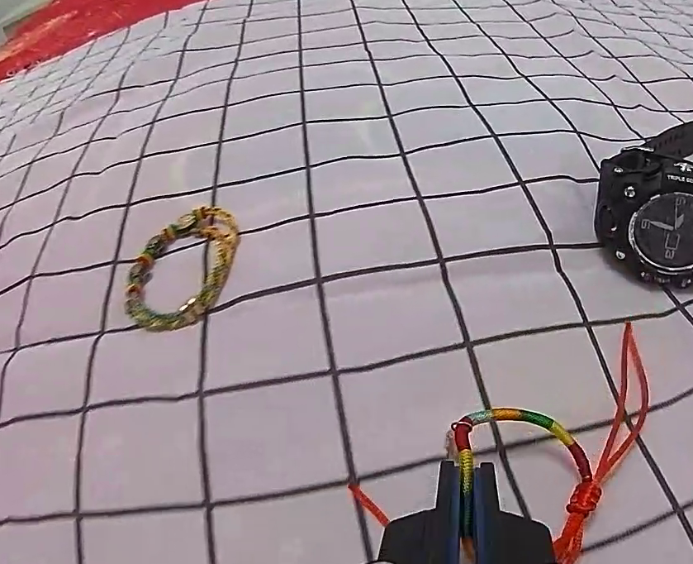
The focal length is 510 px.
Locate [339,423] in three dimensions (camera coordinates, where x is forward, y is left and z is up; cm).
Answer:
(15.5, 0.3, -4.4)

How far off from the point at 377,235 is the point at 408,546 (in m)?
0.142

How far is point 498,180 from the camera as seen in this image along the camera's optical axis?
22.3cm

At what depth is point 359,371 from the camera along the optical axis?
0.546ft

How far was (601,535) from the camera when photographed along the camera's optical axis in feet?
0.392

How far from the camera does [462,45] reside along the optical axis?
33.8cm

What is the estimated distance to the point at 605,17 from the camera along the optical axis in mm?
392

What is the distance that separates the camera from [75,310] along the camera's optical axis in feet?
0.653

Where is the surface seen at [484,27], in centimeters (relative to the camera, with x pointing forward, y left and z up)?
(36.5, -9.9, 21.0)

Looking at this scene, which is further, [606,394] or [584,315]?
[584,315]

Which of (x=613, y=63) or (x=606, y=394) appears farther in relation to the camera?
(x=613, y=63)

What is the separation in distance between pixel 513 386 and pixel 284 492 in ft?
0.265

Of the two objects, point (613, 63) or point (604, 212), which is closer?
point (604, 212)

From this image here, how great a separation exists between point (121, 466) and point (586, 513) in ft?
0.489

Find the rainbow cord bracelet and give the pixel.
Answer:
(524,426)

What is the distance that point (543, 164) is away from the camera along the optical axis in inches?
8.99

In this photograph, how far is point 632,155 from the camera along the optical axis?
183 millimetres

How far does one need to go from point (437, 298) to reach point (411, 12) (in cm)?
32.0
